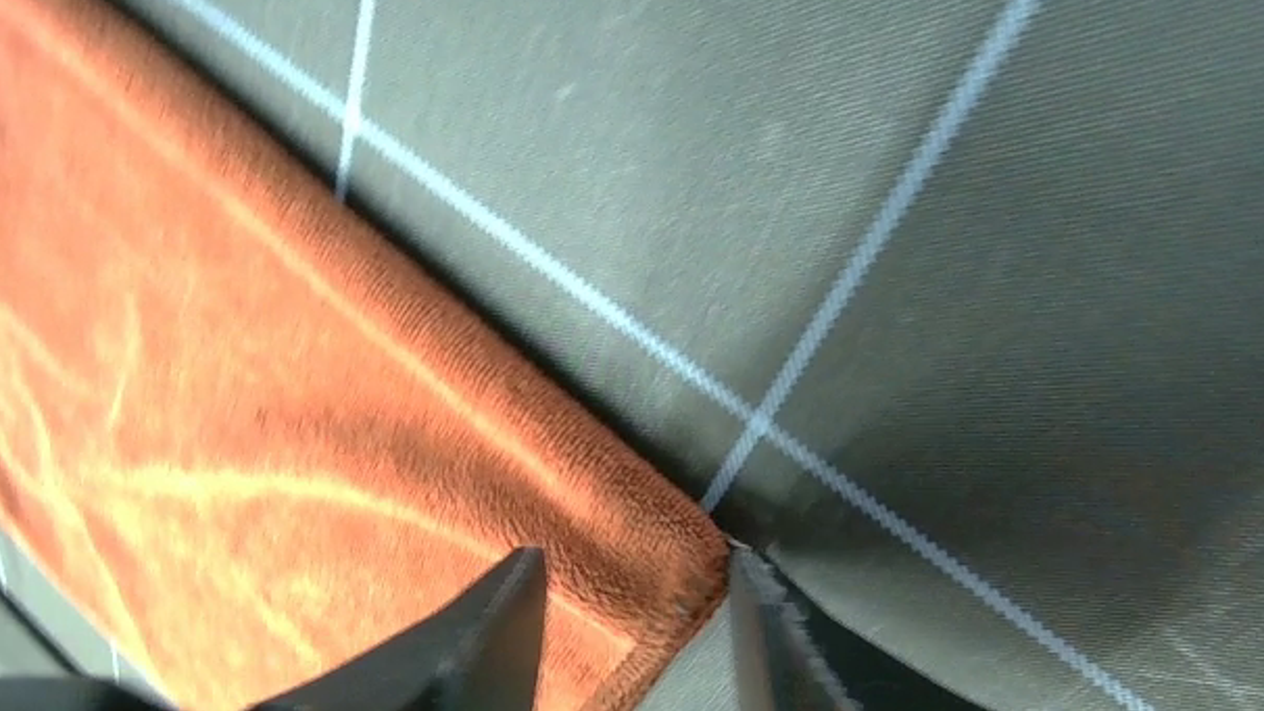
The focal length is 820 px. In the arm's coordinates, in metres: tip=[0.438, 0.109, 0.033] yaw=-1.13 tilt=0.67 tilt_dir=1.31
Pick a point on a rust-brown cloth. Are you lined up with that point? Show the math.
Rust-brown cloth: pixel (259, 443)
Spot straight below the gripper: (664, 539)
Gap right in the picture ≈ -0.141 m
Gap up in the picture ≈ -0.017 m (measured parallel to the ground, though from here the point appears above the landing spot)
Picture right, in the arm's axes = (cos(yaw), sin(yaw)) = (cos(-1.13), sin(-1.13)) = (0.427, -0.904)
Picture up, in the arm's axes = (-sin(yaw), cos(yaw)) = (0.904, 0.427)
Move = gap right × picture right + gap up × picture up = -0.141 × (0.427, -0.904) + (-0.017) × (0.904, 0.427) = (-0.076, 0.120) m
Goal = tip + move = (0.438, 0.109) + (-0.076, 0.120) = (0.362, 0.229) m
Distance to move = √((-0.076)² + 0.120²) = 0.142 m
Lined up (within 0.02 m)? 0.142 ≥ 0.02, so no
